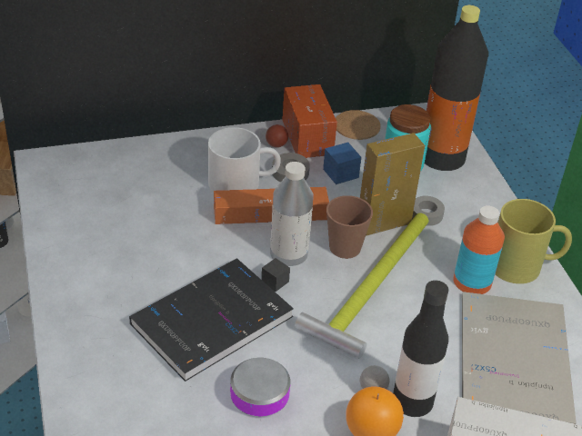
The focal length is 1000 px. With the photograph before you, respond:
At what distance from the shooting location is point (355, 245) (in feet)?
5.358

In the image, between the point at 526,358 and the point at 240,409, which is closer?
the point at 240,409

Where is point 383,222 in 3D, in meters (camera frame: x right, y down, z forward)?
(0.156, 0.008, 1.695)

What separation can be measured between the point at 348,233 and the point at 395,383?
28.5 centimetres

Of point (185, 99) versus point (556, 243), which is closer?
point (185, 99)

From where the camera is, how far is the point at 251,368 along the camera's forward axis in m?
1.426

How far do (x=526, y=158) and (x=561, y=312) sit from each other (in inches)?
69.75

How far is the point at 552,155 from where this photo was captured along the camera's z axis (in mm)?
3297

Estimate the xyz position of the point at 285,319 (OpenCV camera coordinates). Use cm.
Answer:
(-0.9, 15.6, 154.2)

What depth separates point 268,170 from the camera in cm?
177.2

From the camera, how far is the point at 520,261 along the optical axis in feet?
5.247

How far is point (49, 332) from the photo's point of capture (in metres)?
1.501

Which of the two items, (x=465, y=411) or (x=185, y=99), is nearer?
(x=465, y=411)

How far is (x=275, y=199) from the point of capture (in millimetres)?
1564

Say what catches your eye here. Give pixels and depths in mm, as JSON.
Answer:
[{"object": "cup", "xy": [348, 214], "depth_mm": 1665}, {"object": "can", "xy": [260, 387], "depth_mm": 1401}]

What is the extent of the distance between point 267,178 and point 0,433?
3.412 feet

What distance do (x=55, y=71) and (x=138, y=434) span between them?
74.8cm

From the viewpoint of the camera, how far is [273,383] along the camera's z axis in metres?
1.407
